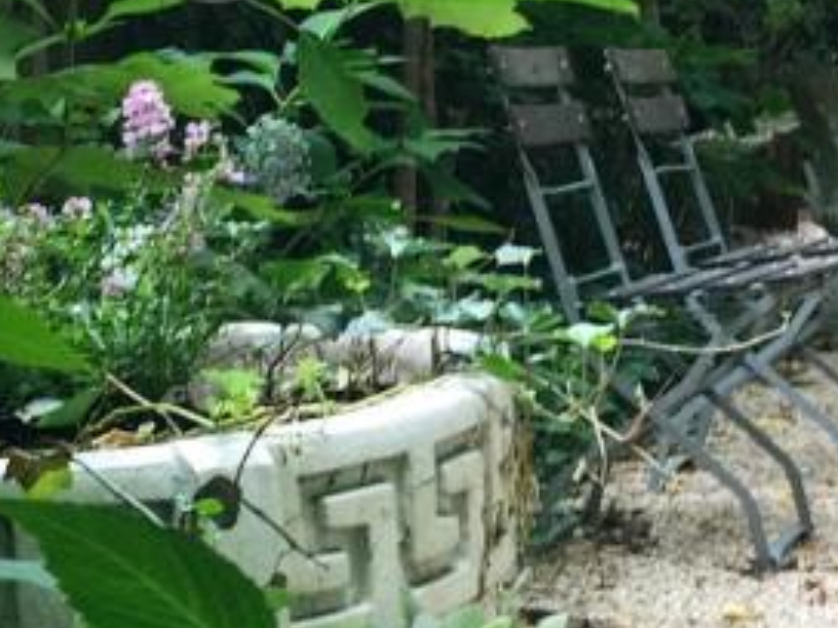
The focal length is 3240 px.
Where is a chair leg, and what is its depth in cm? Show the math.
Position in the image: (731, 481)
Endpoints: (626, 386), (793, 552)
Apparent size = √((793 − 626)² + (552 − 386)²) = 235 px
Physical size ≈ 35.4 cm
Depth = focal length × physical size / apparent size = 3240 × 35.4 / 235 = 488.1 cm
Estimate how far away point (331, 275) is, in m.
4.338
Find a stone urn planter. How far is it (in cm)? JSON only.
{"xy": [275, 506], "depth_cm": 323.4}
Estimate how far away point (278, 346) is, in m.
3.776
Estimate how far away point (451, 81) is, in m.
6.143
